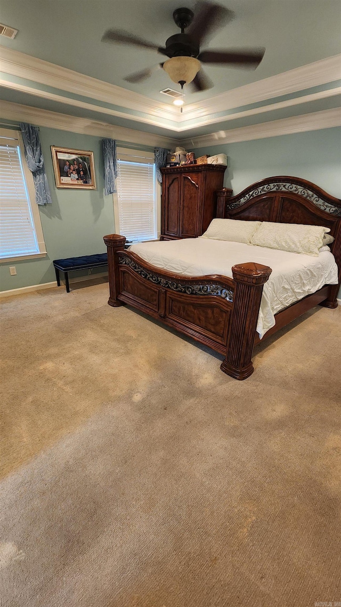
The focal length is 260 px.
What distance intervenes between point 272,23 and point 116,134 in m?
2.72

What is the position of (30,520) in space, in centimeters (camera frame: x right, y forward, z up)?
(-63, 118, -97)

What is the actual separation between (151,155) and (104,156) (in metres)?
1.02

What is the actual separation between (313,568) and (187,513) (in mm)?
519

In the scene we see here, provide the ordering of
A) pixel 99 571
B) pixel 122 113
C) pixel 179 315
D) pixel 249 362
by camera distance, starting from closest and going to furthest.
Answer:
pixel 99 571 → pixel 249 362 → pixel 179 315 → pixel 122 113

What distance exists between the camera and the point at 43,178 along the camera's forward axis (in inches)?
141

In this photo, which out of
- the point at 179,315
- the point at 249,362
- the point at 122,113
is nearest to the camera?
the point at 249,362

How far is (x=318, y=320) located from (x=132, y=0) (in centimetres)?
334

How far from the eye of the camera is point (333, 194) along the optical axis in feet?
11.0

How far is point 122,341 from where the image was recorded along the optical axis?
2621mm

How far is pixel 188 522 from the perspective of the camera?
46.4 inches

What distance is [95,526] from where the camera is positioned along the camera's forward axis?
3.81ft

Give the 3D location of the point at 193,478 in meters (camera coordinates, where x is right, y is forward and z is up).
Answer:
(0.12, 1.37, -0.91)

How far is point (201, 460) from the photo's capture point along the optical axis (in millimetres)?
1462

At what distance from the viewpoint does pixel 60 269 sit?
3711mm

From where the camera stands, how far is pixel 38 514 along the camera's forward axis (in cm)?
120

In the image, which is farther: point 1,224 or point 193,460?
point 1,224

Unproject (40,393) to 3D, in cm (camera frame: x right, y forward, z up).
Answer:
(-96, 194, -66)

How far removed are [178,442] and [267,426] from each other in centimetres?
58

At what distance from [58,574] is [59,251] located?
3.80m

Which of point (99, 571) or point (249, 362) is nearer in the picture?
point (99, 571)

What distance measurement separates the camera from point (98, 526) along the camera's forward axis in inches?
45.8
